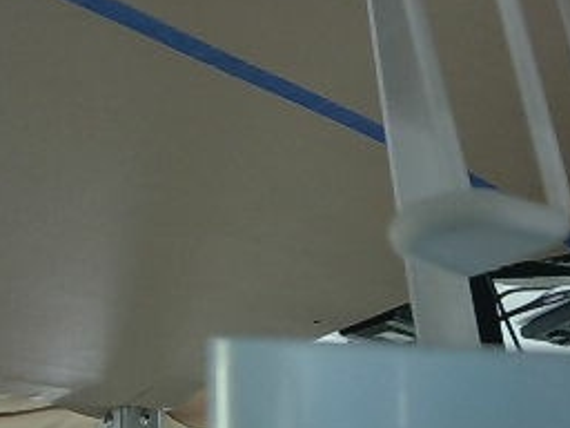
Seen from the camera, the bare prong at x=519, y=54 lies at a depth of 6.7 inches.
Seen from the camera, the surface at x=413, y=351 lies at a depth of 4.1 inches.
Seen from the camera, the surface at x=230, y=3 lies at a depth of 13.7 inches.
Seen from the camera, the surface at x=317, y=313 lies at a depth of 24.9 inches.
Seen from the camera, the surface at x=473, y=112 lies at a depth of 16.7 inches.
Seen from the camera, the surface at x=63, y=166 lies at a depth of 17.4 inches.
